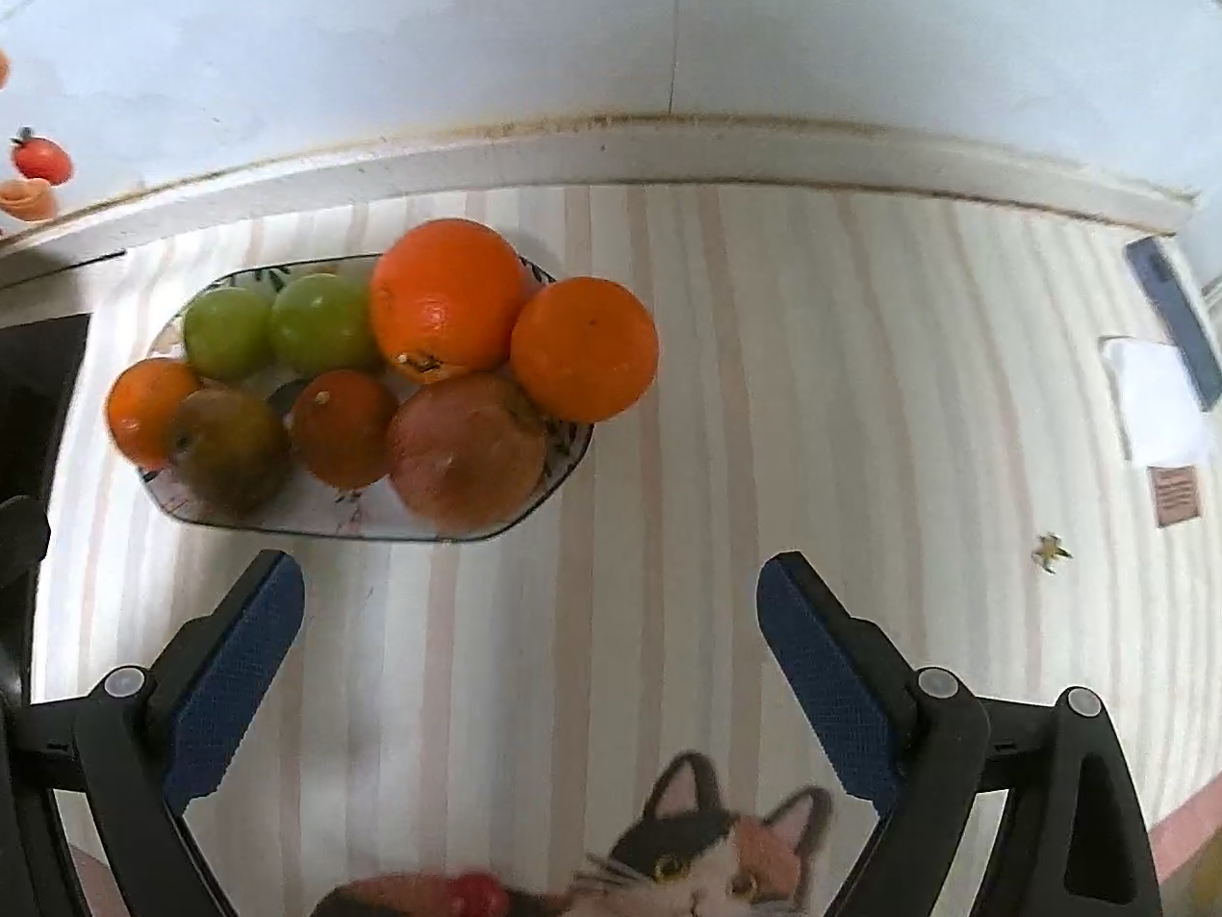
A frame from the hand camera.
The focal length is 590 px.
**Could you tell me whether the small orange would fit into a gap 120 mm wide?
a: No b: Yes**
b

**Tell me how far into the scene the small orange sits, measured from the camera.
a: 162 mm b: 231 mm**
b

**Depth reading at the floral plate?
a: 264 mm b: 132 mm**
a

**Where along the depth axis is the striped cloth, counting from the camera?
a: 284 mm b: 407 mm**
a

